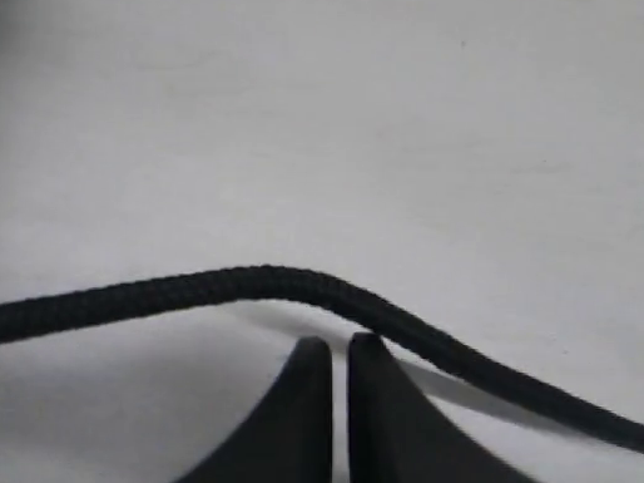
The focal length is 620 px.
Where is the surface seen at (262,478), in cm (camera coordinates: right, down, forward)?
(-0.7, 2.6, 6.8)

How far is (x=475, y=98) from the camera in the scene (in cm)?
20.4

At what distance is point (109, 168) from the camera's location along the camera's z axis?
7.24 inches

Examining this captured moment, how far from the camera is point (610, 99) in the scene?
0.688ft

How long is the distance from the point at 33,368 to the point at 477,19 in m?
0.176

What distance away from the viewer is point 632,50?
0.215 metres

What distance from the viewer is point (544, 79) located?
20.8 cm

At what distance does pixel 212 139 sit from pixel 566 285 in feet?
0.389

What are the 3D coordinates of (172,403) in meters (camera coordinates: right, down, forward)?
(-0.042, 0.045, 0.173)

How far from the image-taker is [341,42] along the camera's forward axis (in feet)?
0.663

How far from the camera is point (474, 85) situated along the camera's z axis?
0.671 feet

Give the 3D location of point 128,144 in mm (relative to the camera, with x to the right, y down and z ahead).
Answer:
(-58, -29, 186)

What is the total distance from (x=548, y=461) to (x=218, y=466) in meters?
0.140

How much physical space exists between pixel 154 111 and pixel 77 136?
0.079 ft

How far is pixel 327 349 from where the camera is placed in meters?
0.108

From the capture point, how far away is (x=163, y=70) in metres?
0.192

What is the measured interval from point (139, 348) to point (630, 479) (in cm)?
14.7

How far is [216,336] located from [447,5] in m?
0.133
